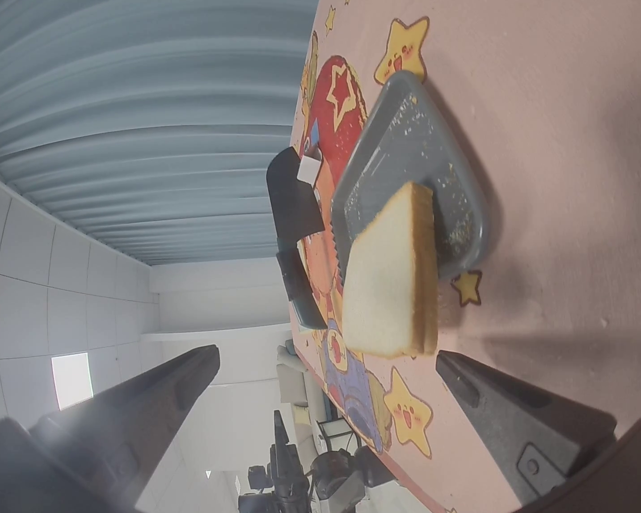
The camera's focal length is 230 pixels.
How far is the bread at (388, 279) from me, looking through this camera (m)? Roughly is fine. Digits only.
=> 0.1
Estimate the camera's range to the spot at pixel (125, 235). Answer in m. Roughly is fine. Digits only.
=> 2.1
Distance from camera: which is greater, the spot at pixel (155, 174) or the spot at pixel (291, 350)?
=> spot at pixel (291, 350)
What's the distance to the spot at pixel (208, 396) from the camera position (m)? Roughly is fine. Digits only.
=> 3.7
